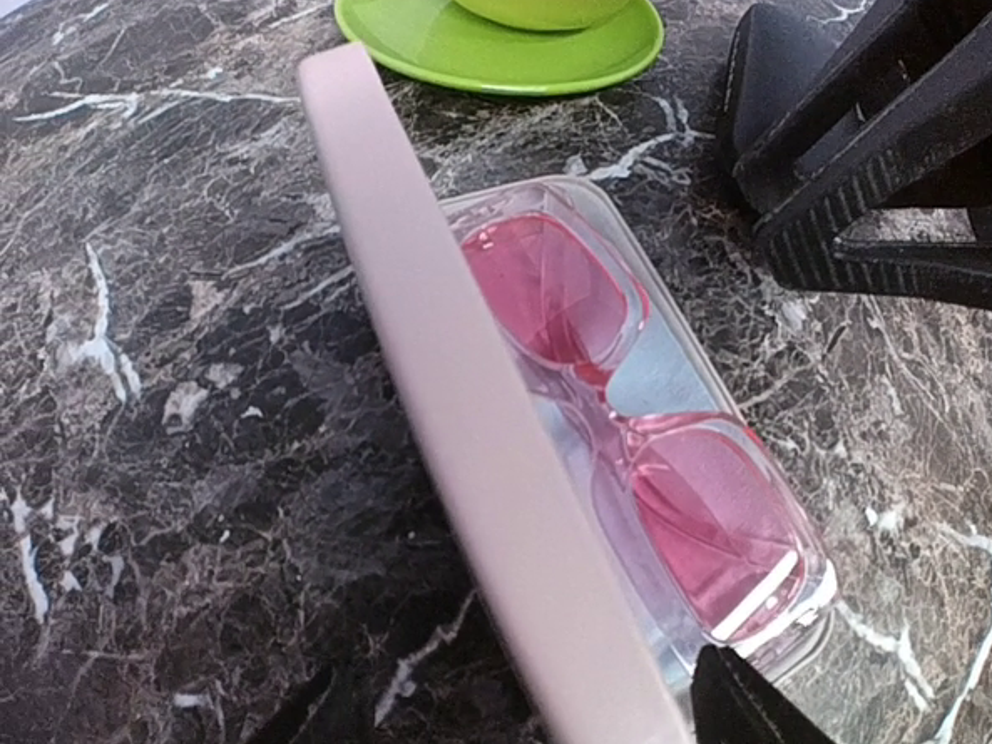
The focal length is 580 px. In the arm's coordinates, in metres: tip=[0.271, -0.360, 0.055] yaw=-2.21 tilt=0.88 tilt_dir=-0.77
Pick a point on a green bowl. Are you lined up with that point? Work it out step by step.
Green bowl: pixel (519, 0)
Where the gripper would land if it went straight down: (534, 682)
Error right in the image ~ 0.002 m
Error up in the image ~ 0.234 m
Image right, in the arm's axes = (cos(yaw), sin(yaw)) = (cos(-2.21), sin(-2.21)) = (-0.597, -0.803)
Image up, in the arm's axes = (-sin(yaw), cos(yaw)) = (0.803, -0.597)
Move = error right * image right + error up * image up = 0.002 * (-0.597, -0.803) + 0.234 * (0.803, -0.597) = (0.187, -0.141) m
Goal = tip + move = (0.271, -0.360) + (0.187, -0.141) = (0.458, -0.501) m
Distance to move = sqrt(0.187**2 + (-0.141)**2) = 0.234 m
Lined up (within 0.02 m)? 0.234 >= 0.02, so no
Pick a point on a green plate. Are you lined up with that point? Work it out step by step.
Green plate: pixel (403, 17)
Where the gripper would land if it went straight down: (534, 682)
Error right in the image ~ -0.048 m
Error up in the image ~ 0.254 m
Image right, in the arm's axes = (cos(yaw), sin(yaw)) = (cos(-2.21), sin(-2.21)) = (-0.597, -0.803)
Image up, in the arm's axes = (-sin(yaw), cos(yaw)) = (0.803, -0.597)
Move = error right * image right + error up * image up = -0.048 * (-0.597, -0.803) + 0.254 * (0.803, -0.597) = (0.233, -0.113) m
Goal = tip + move = (0.271, -0.360) + (0.233, -0.113) = (0.504, -0.473) m
Distance to move = sqrt(0.233**2 + (-0.113)**2) = 0.259 m
Lined up (within 0.02 m)? 0.259 >= 0.02, so no
